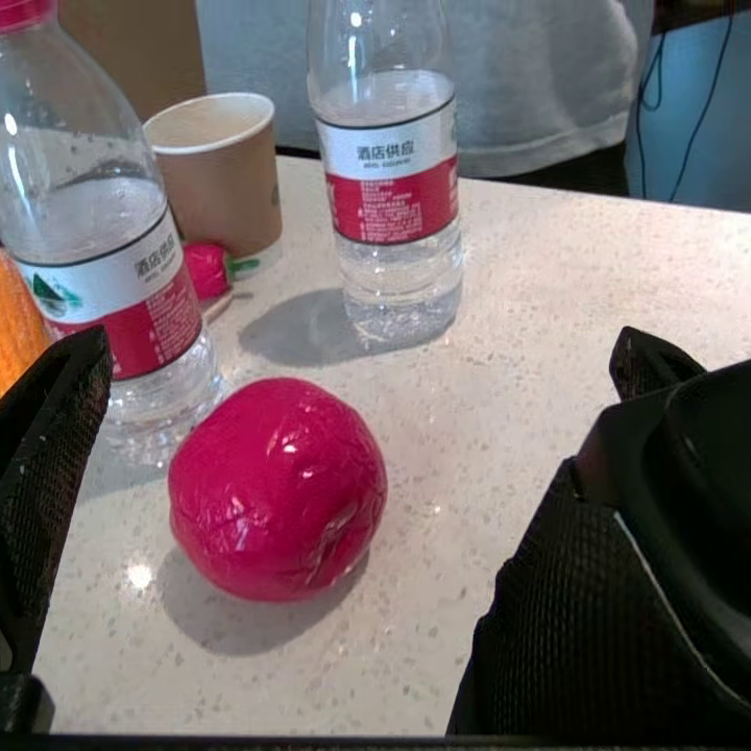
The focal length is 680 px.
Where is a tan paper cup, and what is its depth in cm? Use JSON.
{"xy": [219, 167], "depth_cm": 38.3}
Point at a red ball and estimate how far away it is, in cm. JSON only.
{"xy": [276, 489], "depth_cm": 22.2}
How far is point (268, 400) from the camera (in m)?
0.241
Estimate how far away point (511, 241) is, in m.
0.425
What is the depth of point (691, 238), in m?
0.400
